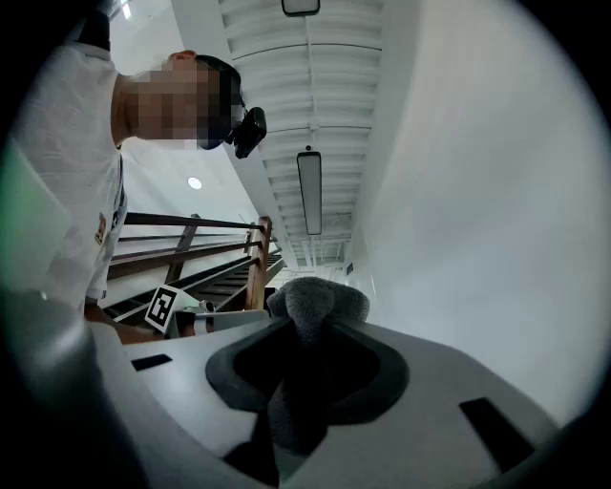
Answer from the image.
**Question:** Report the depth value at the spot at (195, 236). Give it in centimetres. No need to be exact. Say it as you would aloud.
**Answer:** Two hundred sixteen centimetres.

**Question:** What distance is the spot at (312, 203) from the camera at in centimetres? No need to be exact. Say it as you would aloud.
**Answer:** One hundred fifty-seven centimetres.

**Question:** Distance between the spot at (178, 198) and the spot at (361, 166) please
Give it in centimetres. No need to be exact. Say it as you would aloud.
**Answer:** Six hundred thirty-three centimetres.

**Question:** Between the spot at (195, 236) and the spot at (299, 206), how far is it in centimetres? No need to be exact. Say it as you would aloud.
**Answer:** One hundred ninety centimetres.

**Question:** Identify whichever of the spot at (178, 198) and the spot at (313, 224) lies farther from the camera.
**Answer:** The spot at (178, 198).

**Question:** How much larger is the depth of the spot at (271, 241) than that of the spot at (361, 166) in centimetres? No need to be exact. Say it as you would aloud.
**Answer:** Eighty-five centimetres.

